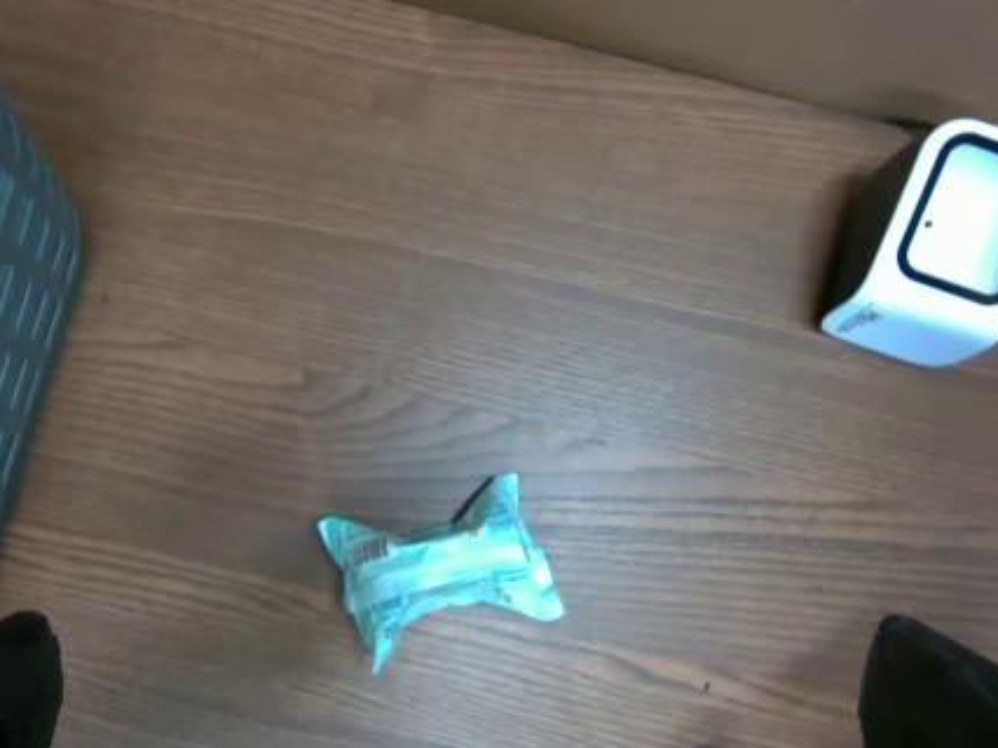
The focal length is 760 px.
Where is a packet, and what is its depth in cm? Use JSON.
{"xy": [472, 561], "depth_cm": 40.8}
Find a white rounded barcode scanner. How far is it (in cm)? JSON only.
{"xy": [954, 212], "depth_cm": 42.3}
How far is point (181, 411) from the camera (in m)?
0.452
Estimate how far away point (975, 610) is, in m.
0.469
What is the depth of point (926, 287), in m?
0.427
